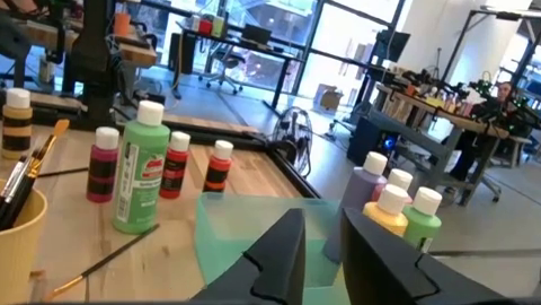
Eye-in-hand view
Is distance camera to the spot at 33,33 smaller than 80 centimetres? Reply YES or NO. NO
dist the spot at 387,116 to the spot at 466,228? 125 centimetres
Which one is farther, camera-wise: the spot at 466,228 or the spot at 387,116? The spot at 387,116
